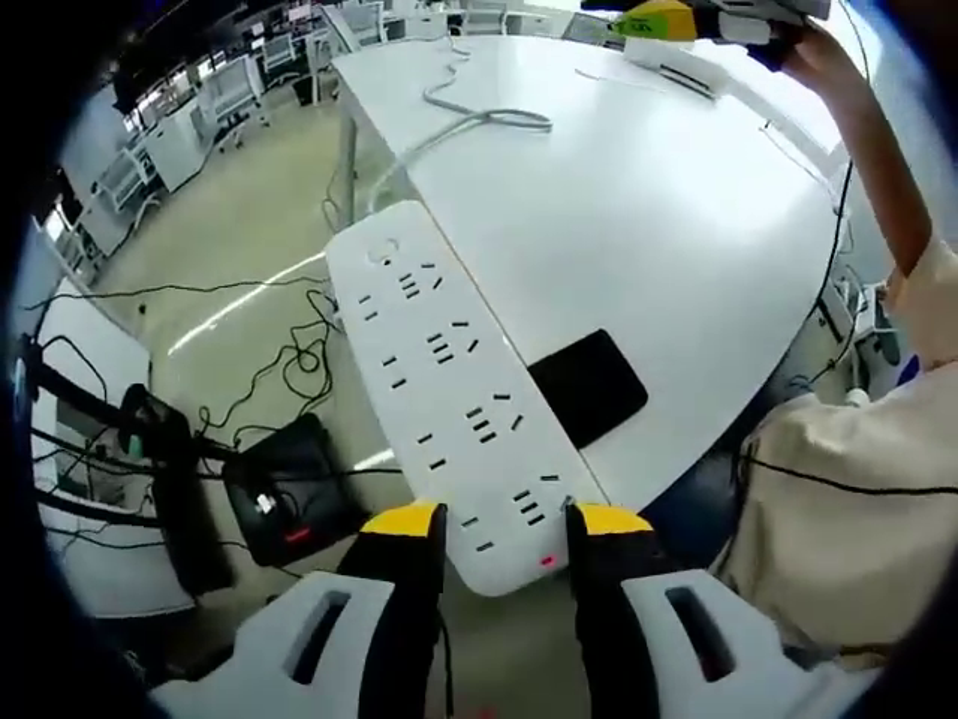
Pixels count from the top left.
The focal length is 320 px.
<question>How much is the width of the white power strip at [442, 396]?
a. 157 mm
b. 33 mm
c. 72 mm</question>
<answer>c</answer>
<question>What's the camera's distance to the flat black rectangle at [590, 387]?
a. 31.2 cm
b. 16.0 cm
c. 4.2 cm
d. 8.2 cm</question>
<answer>b</answer>
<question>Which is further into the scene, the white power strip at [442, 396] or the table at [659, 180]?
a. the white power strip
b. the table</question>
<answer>b</answer>
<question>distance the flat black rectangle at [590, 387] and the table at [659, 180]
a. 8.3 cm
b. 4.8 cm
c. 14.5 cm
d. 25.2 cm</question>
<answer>d</answer>
